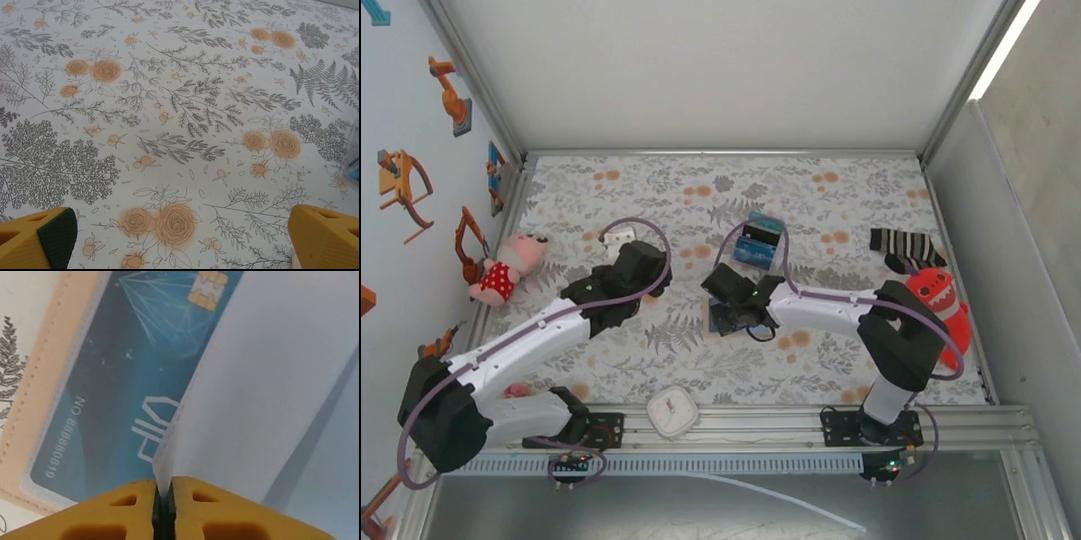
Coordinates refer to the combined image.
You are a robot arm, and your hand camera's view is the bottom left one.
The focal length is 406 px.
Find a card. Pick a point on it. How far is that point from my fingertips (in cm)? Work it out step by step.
Where the fingertips would meet: pixel (164, 498), depth ≈ 9.4 cm
Card: pixel (130, 362), depth ≈ 11.9 cm
Ahead = object depth - fingertip depth = 11.9 - 9.4 = 2.5 cm
Right of the fingertips ≈ -1.0 cm
Down from the fingertips ≈ -3.1 cm
Straight-line distance = √(ahead² + right² + down²) = √(2.5² + (-1.0)² + (-3.1)²) = 4.1 cm
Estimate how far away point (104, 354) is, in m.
0.120
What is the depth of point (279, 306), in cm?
11.5
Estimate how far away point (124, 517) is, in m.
0.072
